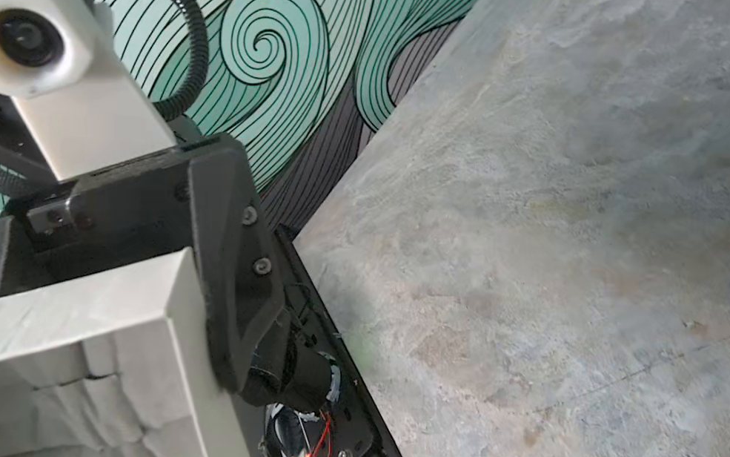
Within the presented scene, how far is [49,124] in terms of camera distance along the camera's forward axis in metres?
0.167

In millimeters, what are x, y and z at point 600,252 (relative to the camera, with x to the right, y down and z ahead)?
(169, 18, 431)

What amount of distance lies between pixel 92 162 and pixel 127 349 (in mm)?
101

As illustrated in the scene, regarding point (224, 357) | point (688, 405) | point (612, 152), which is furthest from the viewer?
point (612, 152)

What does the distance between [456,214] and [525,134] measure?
0.310ft

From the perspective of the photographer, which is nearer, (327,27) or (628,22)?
(628,22)

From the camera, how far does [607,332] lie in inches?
15.64

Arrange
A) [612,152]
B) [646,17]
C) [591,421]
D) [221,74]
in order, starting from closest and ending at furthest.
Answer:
[591,421] → [612,152] → [646,17] → [221,74]

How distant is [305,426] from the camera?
1.673 ft

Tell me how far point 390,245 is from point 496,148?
0.143 m

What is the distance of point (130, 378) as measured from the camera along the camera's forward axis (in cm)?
11.5

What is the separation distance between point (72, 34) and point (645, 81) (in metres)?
0.467

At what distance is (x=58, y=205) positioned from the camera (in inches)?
6.77

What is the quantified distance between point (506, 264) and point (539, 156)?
0.106m

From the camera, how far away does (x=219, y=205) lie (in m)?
0.159

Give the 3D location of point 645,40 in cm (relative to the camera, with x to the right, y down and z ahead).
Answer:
(23.1, -15.1, 50.7)

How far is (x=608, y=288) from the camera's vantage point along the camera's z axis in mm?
414

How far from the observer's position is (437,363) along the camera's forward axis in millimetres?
473

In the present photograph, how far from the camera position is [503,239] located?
0.496 meters

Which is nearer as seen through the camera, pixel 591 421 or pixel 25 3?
pixel 25 3

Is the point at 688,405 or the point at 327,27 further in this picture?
the point at 327,27

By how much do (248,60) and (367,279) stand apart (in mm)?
327

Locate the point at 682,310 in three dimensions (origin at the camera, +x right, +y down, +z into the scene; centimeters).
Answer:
(19.5, 5.0, 37.7)
